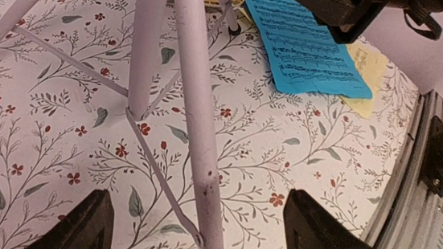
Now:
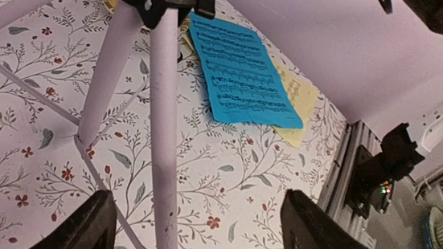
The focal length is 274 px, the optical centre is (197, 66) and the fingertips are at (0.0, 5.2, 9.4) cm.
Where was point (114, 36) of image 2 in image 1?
out of view
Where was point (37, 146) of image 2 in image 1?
[91, 125]
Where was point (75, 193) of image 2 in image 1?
[129, 169]
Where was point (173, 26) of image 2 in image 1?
out of view
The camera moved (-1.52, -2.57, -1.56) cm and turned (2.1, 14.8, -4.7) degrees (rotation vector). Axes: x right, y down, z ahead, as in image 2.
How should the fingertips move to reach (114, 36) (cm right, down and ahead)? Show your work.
Match in image 1: out of view, so can't triangulate
Estimated depth ≈ 15.6 cm
Right of the camera ≈ -4.9 cm
Down from the camera ≈ -1.8 cm
Offset = (right, down, depth) − fingertips = (-4.9, -1.8, 15.6) − (0.0, 5.2, 9.4) = (-4.9, -7.0, 6.2) cm
Between the fingers? no
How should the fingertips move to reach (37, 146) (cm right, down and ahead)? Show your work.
Match in image 1: (91, 125)
Lens distortion: too large to triangulate
Estimated depth ≈ 25.5 cm
Right of the camera ≈ -17.5 cm
Down from the camera ≈ 8.7 cm
Offset = (right, down, depth) − fingertips = (-17.5, 8.7, 25.5) − (0.0, 5.2, 9.4) = (-17.5, 3.5, 16.1) cm
Between the fingers? no
